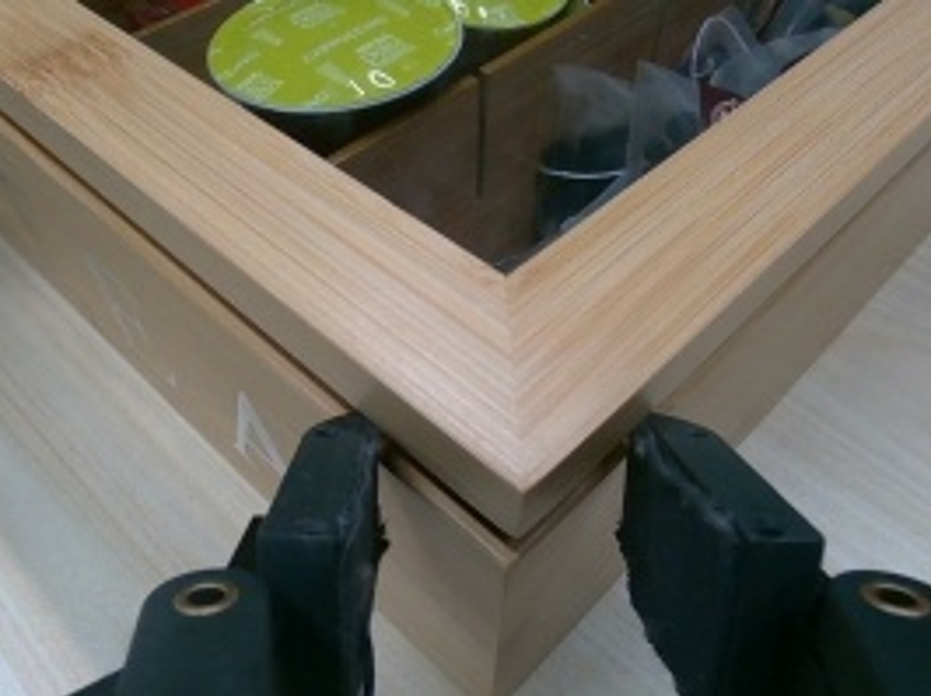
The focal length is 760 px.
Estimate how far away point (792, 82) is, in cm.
12.9
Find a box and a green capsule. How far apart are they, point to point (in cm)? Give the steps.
Box: pixel (677, 334), depth ~ 8.8 cm
Green capsule: pixel (334, 54), depth ~ 15.2 cm
Difference in the image plane ~ 8.0 cm
Depth difference = 15.2 - 8.8 = 6.4 cm
Distance = sqrt(difference in the image plane**2 + depth difference**2) = sqrt(8.0**2 + 6.4**2) = 10.2 cm
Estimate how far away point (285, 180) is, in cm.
10.3
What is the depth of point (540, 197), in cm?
20.0
